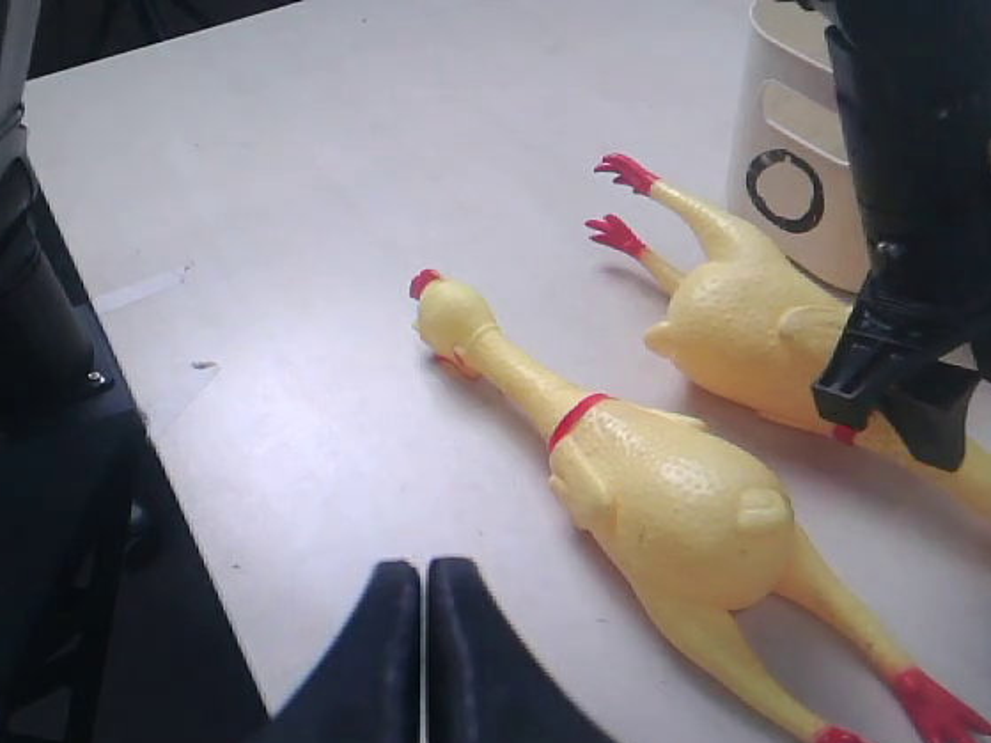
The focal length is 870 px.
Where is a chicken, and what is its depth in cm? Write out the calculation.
Pixel: (695, 522)
Edges: (627, 579), (761, 463)
Apparent size = sqrt((761 - 627)**2 + (579 - 463)**2) = 177 px
Real size ~ 8.3 cm
Distance from the camera = focal length * real size / apparent size = 870 * 8.3 / 177 = 40.8 cm
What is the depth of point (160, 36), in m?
1.464
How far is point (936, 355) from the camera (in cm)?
36.4
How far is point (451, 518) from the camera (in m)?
0.483
